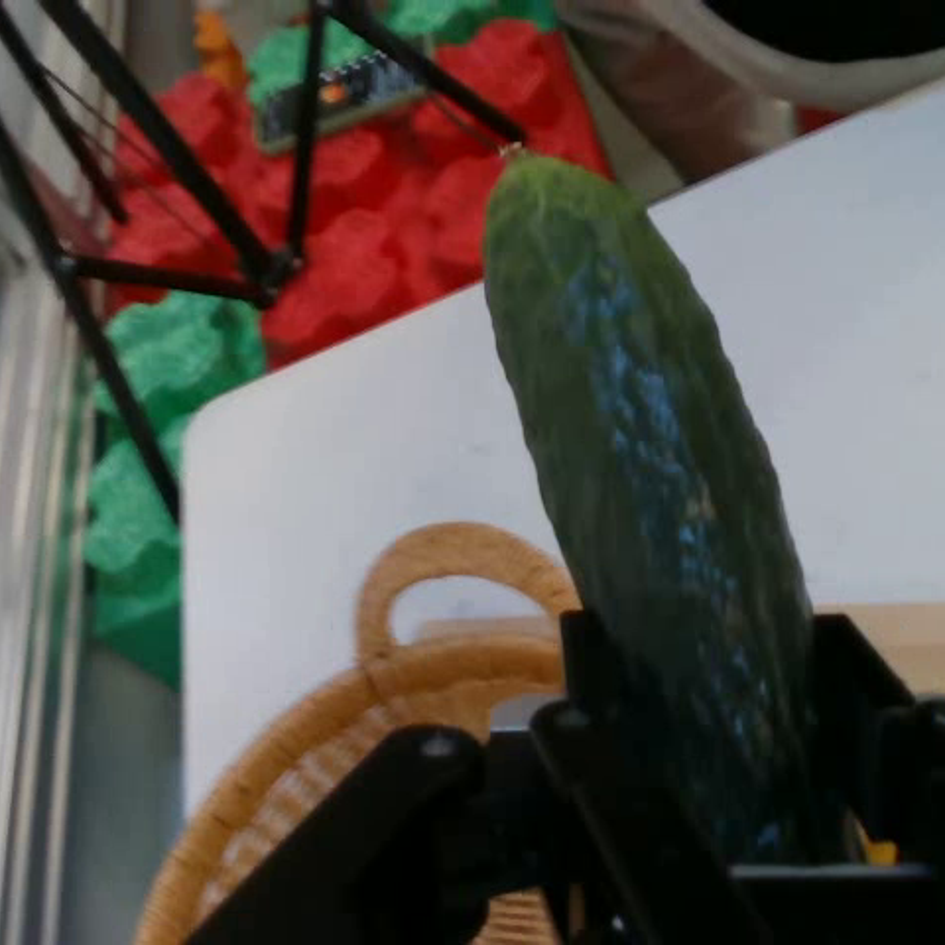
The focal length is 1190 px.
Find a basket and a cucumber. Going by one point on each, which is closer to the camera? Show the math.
Basket: at (436, 680), depth ≈ 49.9 cm
Cucumber: at (658, 487), depth ≈ 16.1 cm
Depths: 16.1 < 49.9
Closer: cucumber
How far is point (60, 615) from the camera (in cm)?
87.5
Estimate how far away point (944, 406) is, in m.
0.573
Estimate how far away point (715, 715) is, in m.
0.156
